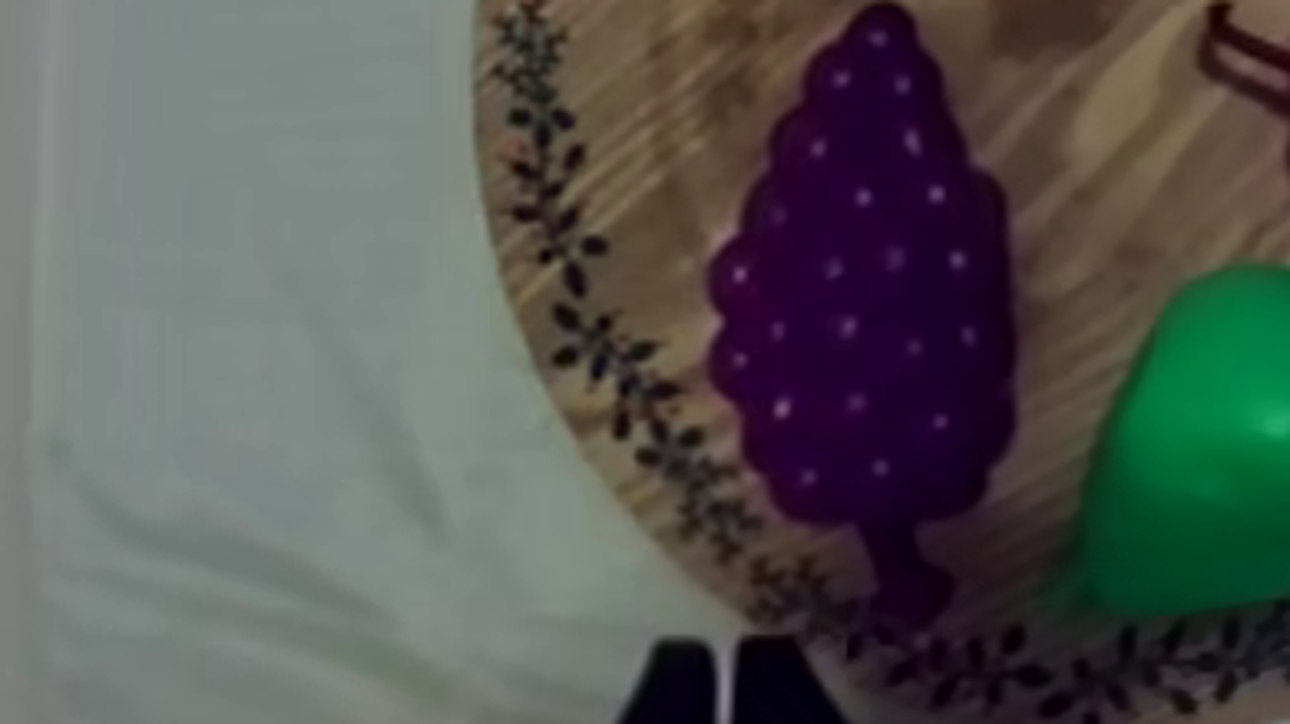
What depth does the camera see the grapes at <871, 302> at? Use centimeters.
about 26.6 cm

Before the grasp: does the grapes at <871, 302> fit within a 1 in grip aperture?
no

